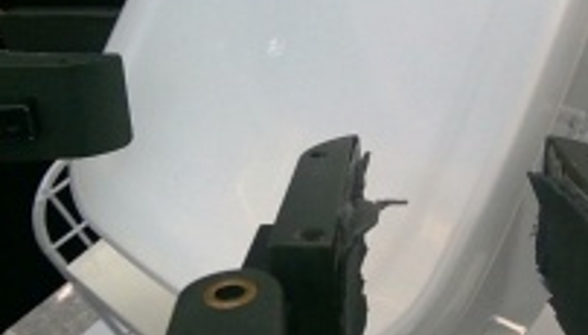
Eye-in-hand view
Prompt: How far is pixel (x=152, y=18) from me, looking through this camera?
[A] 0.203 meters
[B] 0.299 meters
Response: A

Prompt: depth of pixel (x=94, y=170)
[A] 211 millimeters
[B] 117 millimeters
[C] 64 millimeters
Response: A

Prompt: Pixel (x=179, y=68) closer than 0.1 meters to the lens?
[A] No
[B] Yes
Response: A

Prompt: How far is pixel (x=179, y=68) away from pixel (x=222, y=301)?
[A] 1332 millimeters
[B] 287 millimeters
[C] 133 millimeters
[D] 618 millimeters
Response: C

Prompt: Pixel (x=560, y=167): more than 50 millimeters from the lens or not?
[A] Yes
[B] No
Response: A

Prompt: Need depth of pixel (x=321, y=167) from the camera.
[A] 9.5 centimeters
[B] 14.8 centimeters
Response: A

